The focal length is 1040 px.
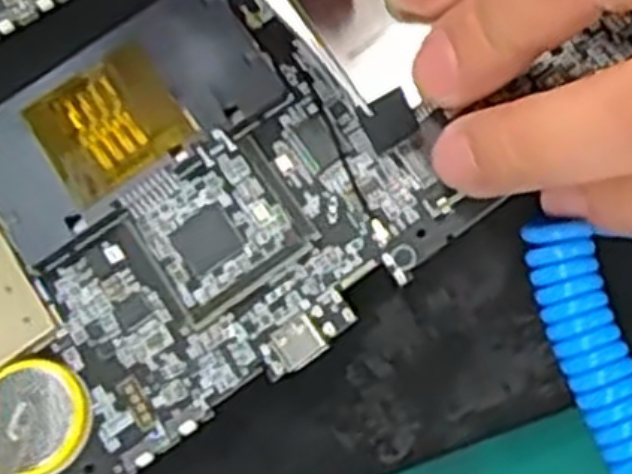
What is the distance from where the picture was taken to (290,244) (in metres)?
0.196

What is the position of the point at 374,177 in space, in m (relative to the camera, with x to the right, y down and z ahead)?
(0.011, -0.011, 0.195)

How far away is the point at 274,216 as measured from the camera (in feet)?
0.649

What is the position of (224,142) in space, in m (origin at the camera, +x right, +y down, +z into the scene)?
(-0.017, -0.018, 0.202)

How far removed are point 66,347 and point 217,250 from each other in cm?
3.1

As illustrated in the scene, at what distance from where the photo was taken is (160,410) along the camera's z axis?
193 mm

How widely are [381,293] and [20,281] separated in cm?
6.6

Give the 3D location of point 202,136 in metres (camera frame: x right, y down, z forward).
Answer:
(-0.021, -0.019, 0.202)

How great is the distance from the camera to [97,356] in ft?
0.652

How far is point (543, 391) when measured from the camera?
0.613 ft

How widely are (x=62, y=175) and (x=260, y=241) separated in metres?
0.040

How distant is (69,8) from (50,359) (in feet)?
0.234

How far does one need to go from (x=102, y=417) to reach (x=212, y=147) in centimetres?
5.2

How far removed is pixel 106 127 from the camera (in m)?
0.207

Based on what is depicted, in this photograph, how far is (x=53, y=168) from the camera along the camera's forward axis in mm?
205

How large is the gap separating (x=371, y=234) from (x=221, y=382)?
0.037 metres

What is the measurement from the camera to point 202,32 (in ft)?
0.676

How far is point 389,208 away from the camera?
0.634 ft
